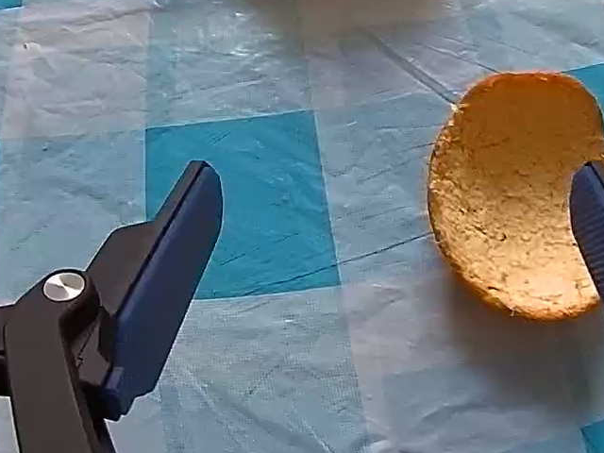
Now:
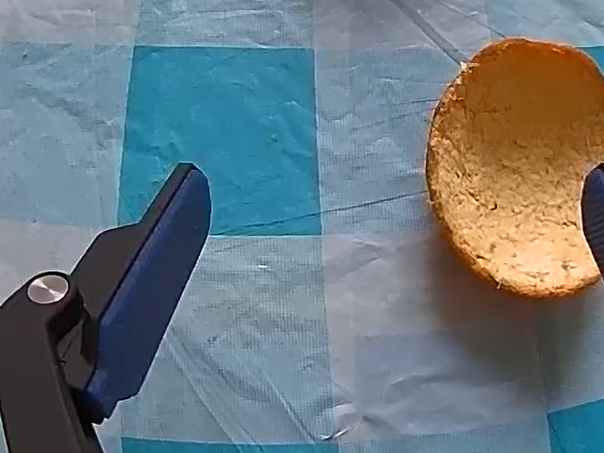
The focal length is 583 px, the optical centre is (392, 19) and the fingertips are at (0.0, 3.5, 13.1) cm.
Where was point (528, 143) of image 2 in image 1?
[530, 172]
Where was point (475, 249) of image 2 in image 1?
[486, 281]
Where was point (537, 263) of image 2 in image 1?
[549, 286]
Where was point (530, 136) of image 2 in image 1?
[531, 164]
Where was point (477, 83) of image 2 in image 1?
[470, 121]
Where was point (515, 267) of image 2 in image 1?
[528, 293]
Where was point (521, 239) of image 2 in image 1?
[532, 265]
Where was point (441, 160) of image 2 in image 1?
[443, 201]
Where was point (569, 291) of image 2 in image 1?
[582, 309]
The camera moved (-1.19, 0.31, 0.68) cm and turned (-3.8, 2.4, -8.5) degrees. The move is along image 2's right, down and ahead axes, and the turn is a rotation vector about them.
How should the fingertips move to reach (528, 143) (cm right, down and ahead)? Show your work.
Same point in image 1: (530, 172)
Lens distortion: small
Corrected for the turn = (530, 172) rotated by (3.8, -2.4, 8.5) degrees = (482, 147)
Shift in x = 482 - 528 = -46 px
Pixels from centre = 482 - 392 = 90 px
Depth = (focal length · move right - pixels from centre · move ahead) / shift = (583 · (-1.19) - 90 · 0.68) / (-46) = (-693.77 - 61.2) / (-46) = -754.97 / (-46) = 16.4 cm
Right of the camera ≈ 4.0 cm
Down from the camera ≈ 3.6 cm
Offset = (right, down, depth) - fingertips = (4.0, 3.6, 16.4) - (0.0, 3.5, 13.1) = (4.0, 0.1, 3.3) cm
Between the fingers? no
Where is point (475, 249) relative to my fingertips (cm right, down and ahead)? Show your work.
Same point in image 1: (486, 281)
Lens distortion: large, but it has little effect on this depth
Corrected for the turn = (486, 281) rotated by (3.8, -2.4, 8.5) degrees = (423, 244)
Shift in x = 423 - 475 = -52 px
Pixels from centre = 423 - 392 = 31 px
Depth = (focal length · move right - pixels from centre · move ahead) / shift = (583 · (-1.19) - 31 · 0.68) / (-52) = (-693.77 - 21.08) / (-52) = -714.85 / (-52) = 13.7 cm
Right of the camera ≈ 2.1 cm
Down from the camera ≈ 5.8 cm
Offset = (right, down, depth) - fingertips = (2.1, 5.8, 13.7) - (0.0, 3.5, 13.1) = (2.1, 2.3, 0.6) cm
Between the fingers? no
